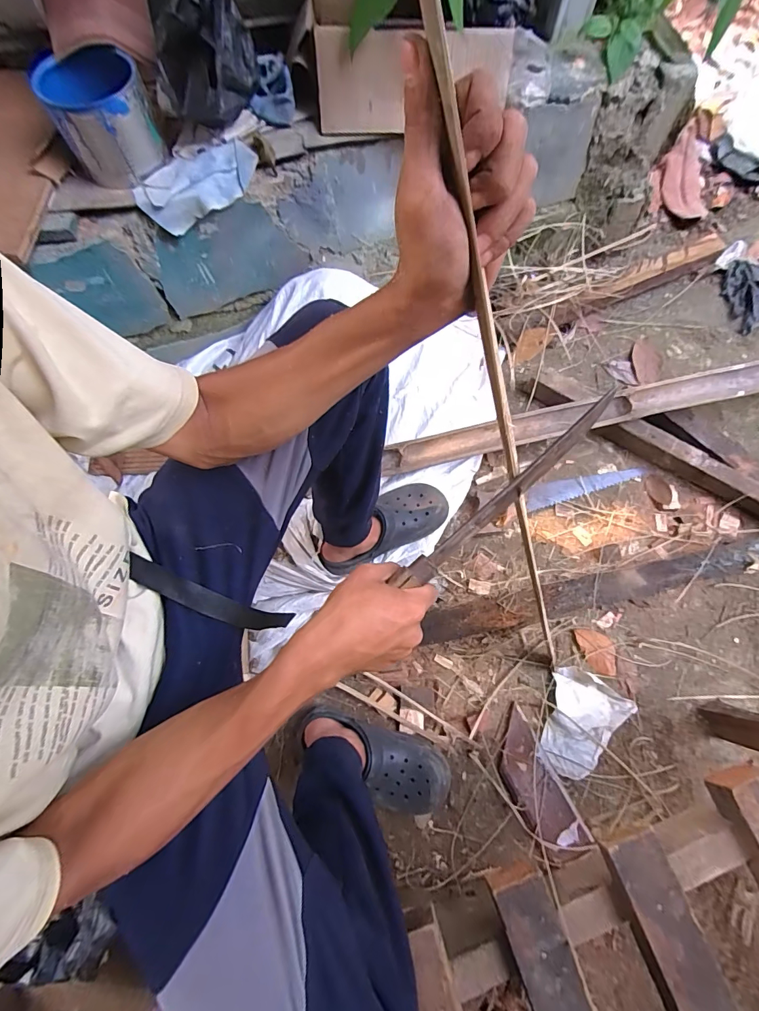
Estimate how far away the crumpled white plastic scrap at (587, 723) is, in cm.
76.4
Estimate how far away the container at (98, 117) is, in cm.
67.0
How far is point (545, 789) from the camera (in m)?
0.726
